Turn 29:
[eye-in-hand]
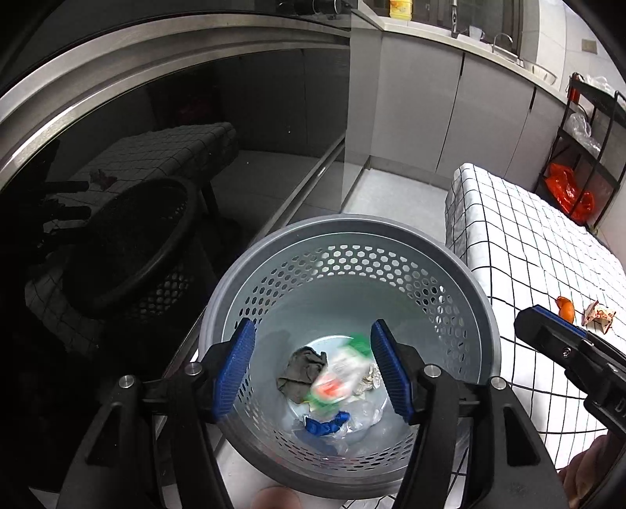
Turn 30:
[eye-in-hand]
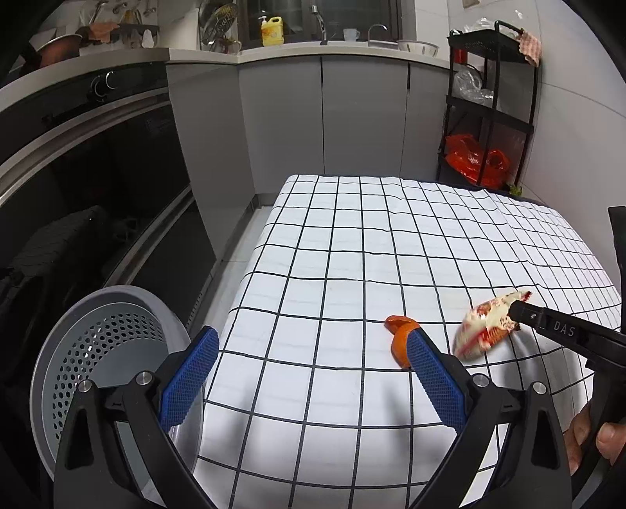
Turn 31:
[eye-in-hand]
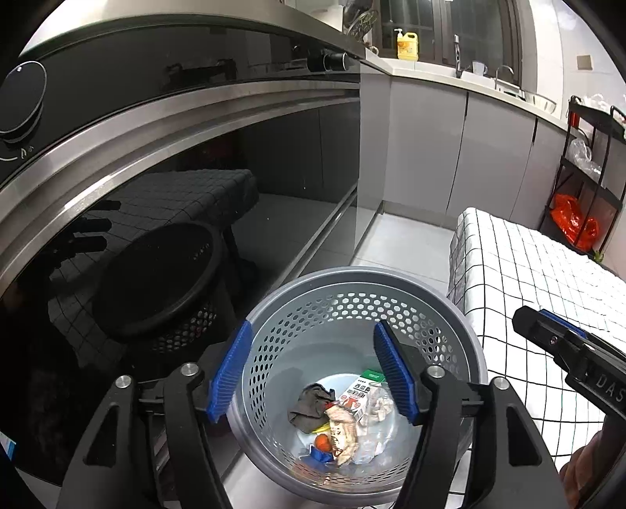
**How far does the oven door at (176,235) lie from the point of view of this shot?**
Roughly 20.4 cm from the viewpoint.

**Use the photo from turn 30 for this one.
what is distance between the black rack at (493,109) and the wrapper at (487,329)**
Just about 69.9 cm.

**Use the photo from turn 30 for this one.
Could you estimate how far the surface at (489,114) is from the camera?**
Maybe 46.9 cm.

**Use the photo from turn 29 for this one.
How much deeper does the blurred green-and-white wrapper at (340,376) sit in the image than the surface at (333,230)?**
My estimate is 7.1 cm.

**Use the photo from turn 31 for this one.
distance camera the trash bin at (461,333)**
22.2 cm or so.

